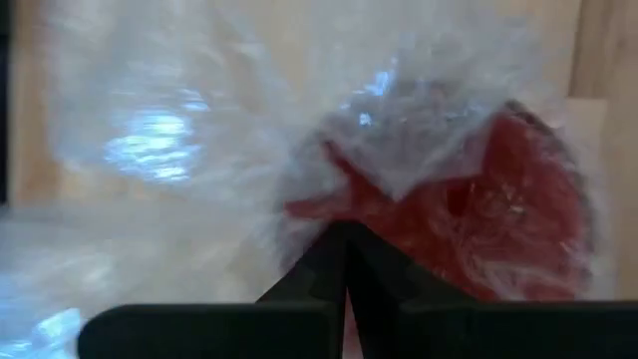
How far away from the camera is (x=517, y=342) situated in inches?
1.38

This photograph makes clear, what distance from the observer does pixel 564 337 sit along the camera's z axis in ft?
0.11

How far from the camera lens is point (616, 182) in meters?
0.17

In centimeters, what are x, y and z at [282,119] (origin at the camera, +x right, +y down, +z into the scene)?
(-2.3, -4.0, 20.8)

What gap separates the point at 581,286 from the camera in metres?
0.17

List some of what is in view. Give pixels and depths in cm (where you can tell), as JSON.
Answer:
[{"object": "mug", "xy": [498, 215], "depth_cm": 17.8}, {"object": "bubble wrap", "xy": [343, 211]}]

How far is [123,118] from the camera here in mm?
234

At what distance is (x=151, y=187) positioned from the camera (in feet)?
0.76

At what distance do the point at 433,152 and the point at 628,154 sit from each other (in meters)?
0.10

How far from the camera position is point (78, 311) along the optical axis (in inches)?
9.86

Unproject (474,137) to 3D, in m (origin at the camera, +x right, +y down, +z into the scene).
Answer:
(0.089, -0.025, 0.183)

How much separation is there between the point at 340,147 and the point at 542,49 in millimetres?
123

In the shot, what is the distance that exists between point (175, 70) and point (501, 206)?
0.23m

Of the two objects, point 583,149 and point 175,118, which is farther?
point 175,118

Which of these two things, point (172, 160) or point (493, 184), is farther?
point (172, 160)

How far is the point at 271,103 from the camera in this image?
0.21 metres

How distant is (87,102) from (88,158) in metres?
0.04

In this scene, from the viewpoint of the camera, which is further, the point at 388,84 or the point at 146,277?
the point at 146,277
